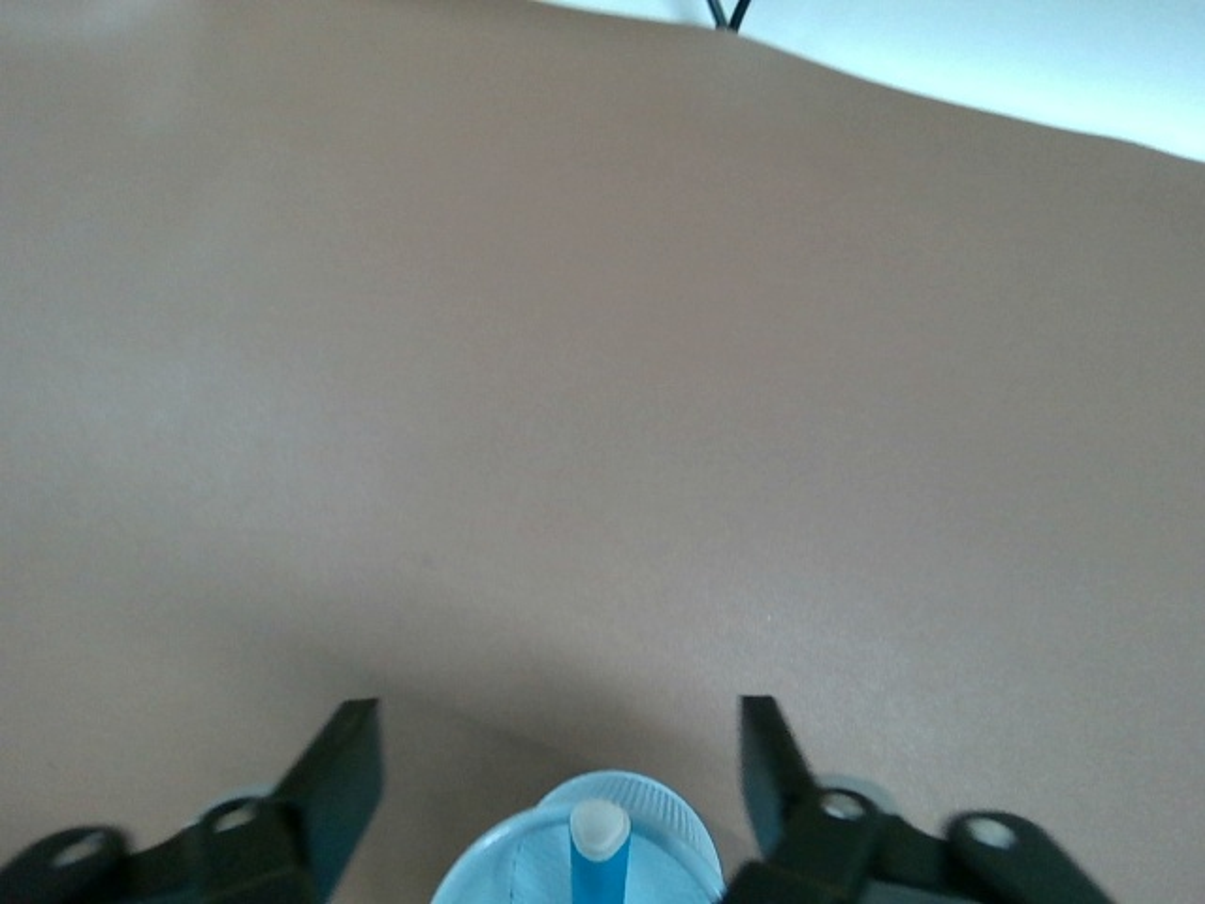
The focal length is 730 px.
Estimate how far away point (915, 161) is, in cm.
36.1
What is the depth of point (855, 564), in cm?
30.3
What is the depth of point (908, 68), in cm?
37.7
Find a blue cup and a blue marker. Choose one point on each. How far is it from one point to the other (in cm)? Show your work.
Blue cup: pixel (669, 839), depth ≈ 21.5 cm
Blue marker: pixel (597, 861), depth ≈ 17.6 cm
Difference in the image plane ≈ 2.6 cm
Depth difference = 21.5 − 17.6 = 3.9 cm
Distance = √(difference in the image plane² + depth difference²) = √(2.6² + 3.9²) = 4.7 cm
